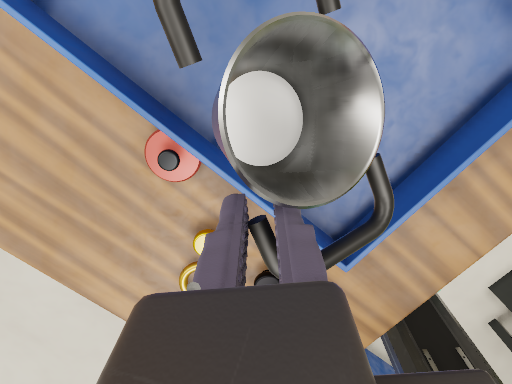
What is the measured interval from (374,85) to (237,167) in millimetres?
75

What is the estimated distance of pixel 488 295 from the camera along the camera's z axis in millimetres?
1474

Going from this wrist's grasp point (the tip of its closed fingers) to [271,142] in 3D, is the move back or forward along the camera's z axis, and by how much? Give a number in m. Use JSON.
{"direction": "forward", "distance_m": 0.022}

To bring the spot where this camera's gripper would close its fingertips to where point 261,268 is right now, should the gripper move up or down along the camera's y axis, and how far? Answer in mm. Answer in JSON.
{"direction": "down", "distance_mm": 110}

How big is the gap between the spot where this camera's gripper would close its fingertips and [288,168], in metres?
0.03

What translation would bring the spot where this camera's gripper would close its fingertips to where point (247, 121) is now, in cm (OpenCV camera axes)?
(-0.7, -4.6, 1.4)

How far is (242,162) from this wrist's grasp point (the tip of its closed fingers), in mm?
28

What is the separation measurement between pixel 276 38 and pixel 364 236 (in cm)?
10.4

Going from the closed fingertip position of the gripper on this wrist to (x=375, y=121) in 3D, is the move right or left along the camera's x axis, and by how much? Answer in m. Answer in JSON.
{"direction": "right", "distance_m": 0.053}

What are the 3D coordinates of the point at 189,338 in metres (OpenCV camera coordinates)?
(-0.008, 0.018, 0.041)

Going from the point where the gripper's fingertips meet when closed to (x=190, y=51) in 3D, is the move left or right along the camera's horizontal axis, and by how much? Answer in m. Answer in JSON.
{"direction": "left", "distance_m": 0.027}

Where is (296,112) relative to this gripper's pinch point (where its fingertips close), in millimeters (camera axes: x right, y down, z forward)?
(21, -53, 25)

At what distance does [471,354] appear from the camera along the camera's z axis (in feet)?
2.50

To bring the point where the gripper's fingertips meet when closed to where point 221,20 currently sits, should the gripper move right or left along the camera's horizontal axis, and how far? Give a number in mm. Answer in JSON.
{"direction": "left", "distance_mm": 41}

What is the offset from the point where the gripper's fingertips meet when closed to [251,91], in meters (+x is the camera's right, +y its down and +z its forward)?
(-0.005, -0.062, 0.012)

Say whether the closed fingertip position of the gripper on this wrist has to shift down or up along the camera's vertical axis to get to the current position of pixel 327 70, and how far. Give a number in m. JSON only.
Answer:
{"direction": "up", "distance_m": 0.067}

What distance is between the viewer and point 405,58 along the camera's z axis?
38.7 centimetres

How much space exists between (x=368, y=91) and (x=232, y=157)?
75 mm

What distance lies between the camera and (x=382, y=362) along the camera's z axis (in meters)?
1.60

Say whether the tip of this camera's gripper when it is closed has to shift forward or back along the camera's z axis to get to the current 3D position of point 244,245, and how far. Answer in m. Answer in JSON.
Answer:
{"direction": "back", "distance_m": 0.036}
